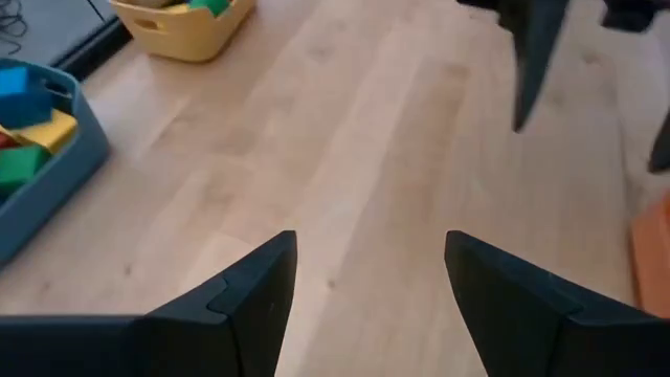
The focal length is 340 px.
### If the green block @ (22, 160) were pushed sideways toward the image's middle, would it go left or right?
Right

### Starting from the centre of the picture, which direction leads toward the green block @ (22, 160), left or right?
Left

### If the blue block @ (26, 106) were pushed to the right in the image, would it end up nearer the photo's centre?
Yes

